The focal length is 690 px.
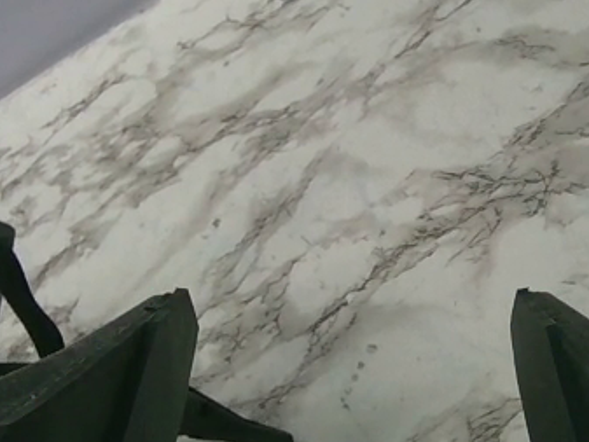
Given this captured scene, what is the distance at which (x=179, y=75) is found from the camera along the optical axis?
61.3cm

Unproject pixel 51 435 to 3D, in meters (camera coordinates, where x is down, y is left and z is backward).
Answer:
(0.028, 0.031, -0.091)

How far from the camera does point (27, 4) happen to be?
0.683 meters

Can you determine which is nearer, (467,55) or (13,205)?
(467,55)

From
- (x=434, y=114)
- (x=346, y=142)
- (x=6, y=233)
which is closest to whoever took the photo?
(x=6, y=233)

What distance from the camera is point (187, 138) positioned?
571 mm

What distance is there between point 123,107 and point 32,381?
1.849 ft

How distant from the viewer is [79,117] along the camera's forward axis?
665 mm

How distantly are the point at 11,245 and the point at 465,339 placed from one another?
0.234 metres

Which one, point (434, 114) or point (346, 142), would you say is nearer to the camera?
point (434, 114)

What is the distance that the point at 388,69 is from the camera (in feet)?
1.603

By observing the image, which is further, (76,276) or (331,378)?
(76,276)

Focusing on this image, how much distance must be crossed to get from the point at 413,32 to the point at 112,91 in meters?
0.301

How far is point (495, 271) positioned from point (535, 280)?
2.4 centimetres

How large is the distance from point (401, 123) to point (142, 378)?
36.6cm

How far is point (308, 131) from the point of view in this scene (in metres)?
0.503

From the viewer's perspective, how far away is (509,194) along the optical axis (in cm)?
39.7

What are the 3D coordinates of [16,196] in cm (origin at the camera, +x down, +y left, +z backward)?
(-2.3, 25.4, -66.3)

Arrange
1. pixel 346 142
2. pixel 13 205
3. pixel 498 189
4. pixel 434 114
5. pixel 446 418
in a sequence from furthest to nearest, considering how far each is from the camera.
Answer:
pixel 13 205, pixel 346 142, pixel 434 114, pixel 498 189, pixel 446 418

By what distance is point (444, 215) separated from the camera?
0.414 meters

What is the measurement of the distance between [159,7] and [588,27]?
41.7cm

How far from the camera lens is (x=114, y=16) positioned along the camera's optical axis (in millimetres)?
707

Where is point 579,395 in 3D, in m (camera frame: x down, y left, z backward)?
(0.027, -0.043, -0.099)
